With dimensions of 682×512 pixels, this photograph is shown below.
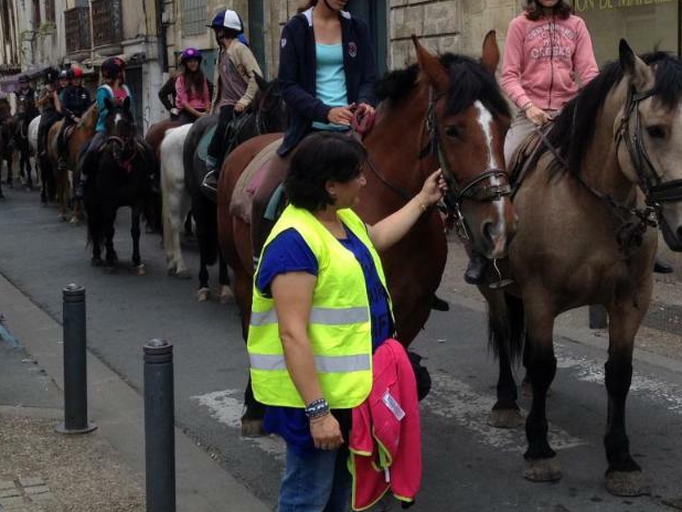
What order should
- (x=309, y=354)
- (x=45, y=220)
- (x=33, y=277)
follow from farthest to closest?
(x=45, y=220) → (x=33, y=277) → (x=309, y=354)

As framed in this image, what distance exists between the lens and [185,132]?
1137 centimetres

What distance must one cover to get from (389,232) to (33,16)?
33282 millimetres

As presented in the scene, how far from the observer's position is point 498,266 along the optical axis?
5.33 metres

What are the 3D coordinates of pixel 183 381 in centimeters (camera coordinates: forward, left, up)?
(740, 108, -85)

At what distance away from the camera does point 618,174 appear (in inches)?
197

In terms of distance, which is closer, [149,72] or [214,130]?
[214,130]

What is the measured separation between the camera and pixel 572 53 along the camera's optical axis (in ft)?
21.1

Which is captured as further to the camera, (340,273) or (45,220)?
(45,220)

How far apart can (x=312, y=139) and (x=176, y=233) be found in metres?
8.13

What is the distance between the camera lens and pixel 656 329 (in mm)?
8472

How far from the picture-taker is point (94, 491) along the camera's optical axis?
535 cm

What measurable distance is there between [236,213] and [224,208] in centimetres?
70

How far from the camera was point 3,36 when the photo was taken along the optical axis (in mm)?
39860

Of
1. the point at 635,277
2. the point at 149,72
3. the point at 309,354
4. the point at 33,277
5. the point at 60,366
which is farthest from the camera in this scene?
the point at 149,72

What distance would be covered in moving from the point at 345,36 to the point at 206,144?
4337 millimetres

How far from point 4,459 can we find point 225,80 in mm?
4824

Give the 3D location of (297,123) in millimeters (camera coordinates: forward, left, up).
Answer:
(5700, 235, 719)

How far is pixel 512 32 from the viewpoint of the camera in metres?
6.50

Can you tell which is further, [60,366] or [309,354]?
[60,366]

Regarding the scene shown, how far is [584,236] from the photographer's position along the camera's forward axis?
519 cm

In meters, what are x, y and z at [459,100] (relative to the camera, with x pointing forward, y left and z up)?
(4.50, -0.51, 0.66)

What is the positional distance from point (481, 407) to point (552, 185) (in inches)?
73.1
